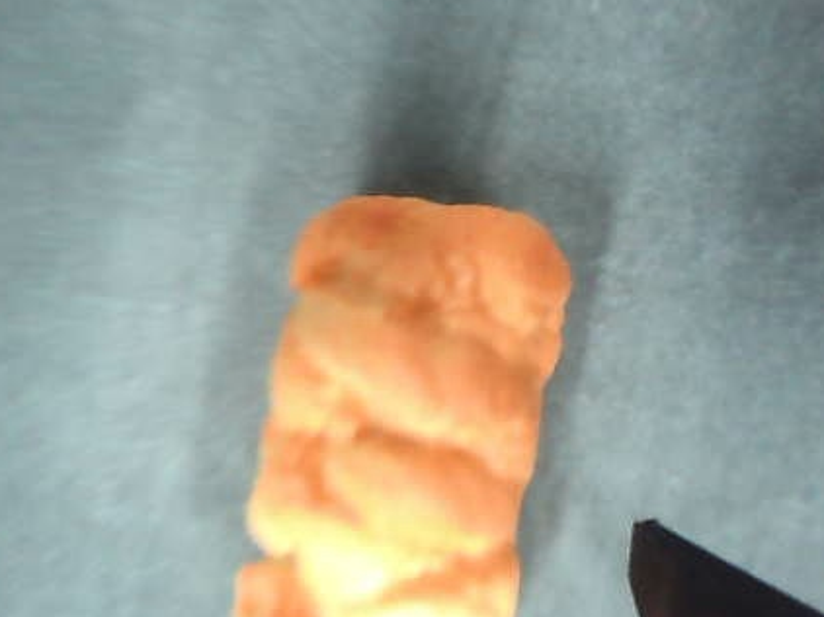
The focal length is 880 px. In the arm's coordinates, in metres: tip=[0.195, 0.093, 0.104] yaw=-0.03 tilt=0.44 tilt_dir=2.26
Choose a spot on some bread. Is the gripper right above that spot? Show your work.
Bread: pixel (395, 463)
Going straight down, the gripper lands at: (376, 491)
Error right in the image ≈ 0.004 m
Error up in the image ≈ 0.005 m
Image right, in the arm's axes = (cos(yaw), sin(yaw)) = (cos(-0.03), sin(-0.03)) = (1.000, -0.030)
Image up, in the arm's axes = (-sin(yaw), cos(yaw)) = (0.030, 1.000)
Move = error right · image right + error up · image up = 0.004 · (1.000, -0.030) + 0.005 · (0.030, 1.000) = (0.004, 0.005) m
Target = tip + move = (0.195, 0.093) + (0.004, 0.005) = (0.199, 0.098) m
Distance to move = √(0.004² + 0.005²) = 0.006 m
Lined up (within 0.02 m)? 0.006 < 0.02, so yes
